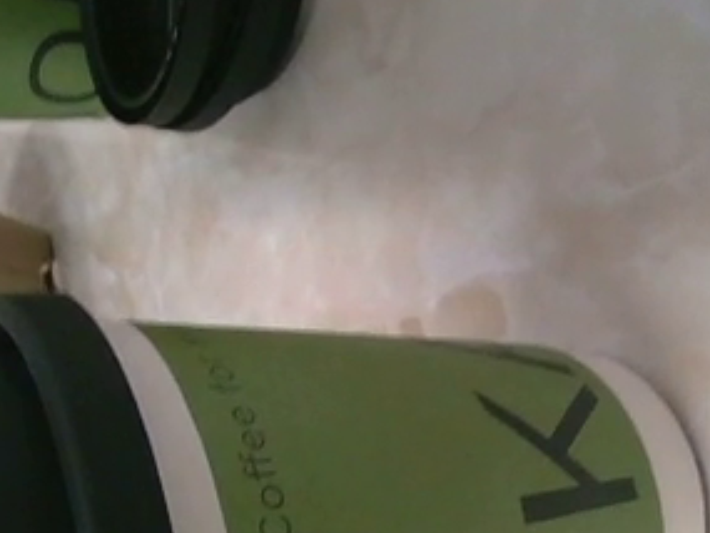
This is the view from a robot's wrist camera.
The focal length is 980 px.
In this image, which is closer: the spot at pixel (648, 98) or the spot at pixel (125, 110)?
spot at pixel (648, 98)
depth of the spot at pixel (594, 23)
Report lengths in cm. Number only.
19.6
Measure the spot at pixel (125, 110) to the spot at pixel (648, 98), straight line. Report lengths in cm. Number only.
17.0
Is it the case that the spot at pixel (691, 222) lies farther from the camera than the spot at pixel (402, 265)? (yes/no)
No
From the camera, how far is the spot at pixel (404, 432) (cm)? Number only.
13.4
